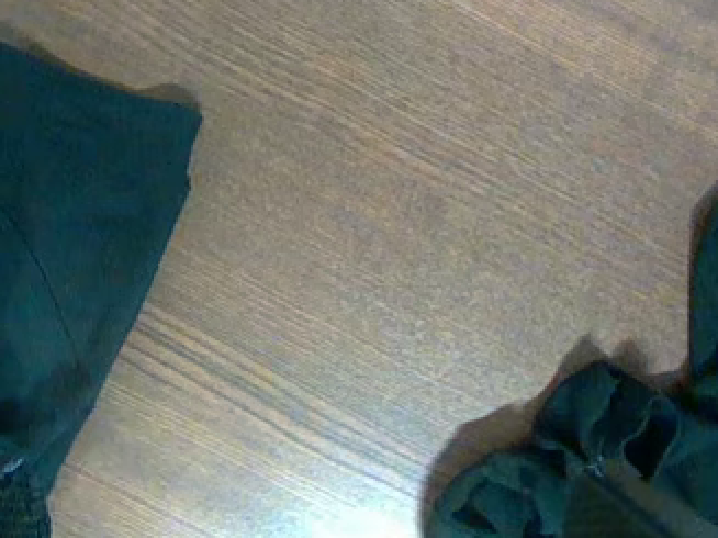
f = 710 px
**Question:** Find the distance between the spot at (128, 510) and the camera. Give it in centimeters.
**Answer:** Depth: 40.7 cm.

**Question:** In this picture, how far from the camera is the spot at (409, 49) in centimeters?
**Answer:** Close to 42.6 cm.

**Question:** how far apart the spot at (503, 93) and the spot at (88, 455)
Give it in centimeters.
**Answer:** Looks like 32.5 cm.

**Question:** Where along the depth axis is the spot at (637, 464), counting from the camera in centimeters?
**Answer:** It's about 41.5 cm away.

**Question:** The spot at (310, 31) is how far from the camera in centimeters?
**Answer:** The depth is 41.8 cm.

**Question:** For this image, determine the depth of the spot at (633, 95). Give it in centimeters.
**Answer:** 44.5 cm or so.

**Question:** How far apart, point to point, are the spot at (409, 49) and the spot at (128, 510) in centimeters?
**Answer:** roughly 31.7 cm

